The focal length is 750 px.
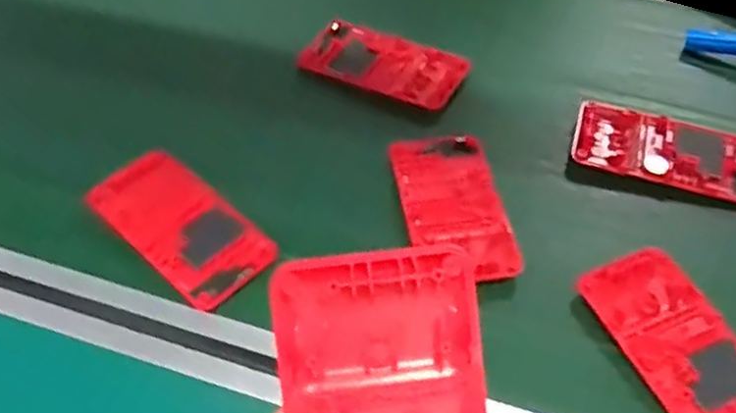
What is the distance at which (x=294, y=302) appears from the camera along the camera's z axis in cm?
22.9

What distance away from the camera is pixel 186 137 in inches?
37.02

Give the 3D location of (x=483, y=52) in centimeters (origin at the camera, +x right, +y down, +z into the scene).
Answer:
(14.3, -19.1, 93.4)

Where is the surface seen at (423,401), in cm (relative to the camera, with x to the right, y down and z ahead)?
(1.7, 6.1, 23.5)

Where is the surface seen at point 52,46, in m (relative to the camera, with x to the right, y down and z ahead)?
(-0.310, -0.157, 0.737)

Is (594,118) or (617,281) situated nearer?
(617,281)

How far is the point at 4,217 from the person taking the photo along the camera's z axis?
73.5cm

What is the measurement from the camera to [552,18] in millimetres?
888

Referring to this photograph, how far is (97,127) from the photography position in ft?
2.686

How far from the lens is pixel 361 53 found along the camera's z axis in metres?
0.573

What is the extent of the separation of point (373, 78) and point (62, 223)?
42.7cm

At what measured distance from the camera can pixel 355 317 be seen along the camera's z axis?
23.4 centimetres

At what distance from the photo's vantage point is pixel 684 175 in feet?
1.611

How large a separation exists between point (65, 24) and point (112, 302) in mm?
330

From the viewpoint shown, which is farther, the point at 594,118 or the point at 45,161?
the point at 45,161

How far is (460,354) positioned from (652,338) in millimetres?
219

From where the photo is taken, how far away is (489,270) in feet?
1.422

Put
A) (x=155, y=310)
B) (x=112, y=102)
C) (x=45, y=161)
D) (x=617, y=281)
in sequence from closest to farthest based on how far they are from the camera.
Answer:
(x=617, y=281) < (x=155, y=310) < (x=45, y=161) < (x=112, y=102)

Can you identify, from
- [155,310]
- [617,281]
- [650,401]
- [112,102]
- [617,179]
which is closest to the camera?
[650,401]

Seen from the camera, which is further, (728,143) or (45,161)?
(45,161)

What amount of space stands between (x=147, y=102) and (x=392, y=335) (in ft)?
2.345

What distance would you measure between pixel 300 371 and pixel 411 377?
3.4cm

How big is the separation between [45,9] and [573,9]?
57.1cm
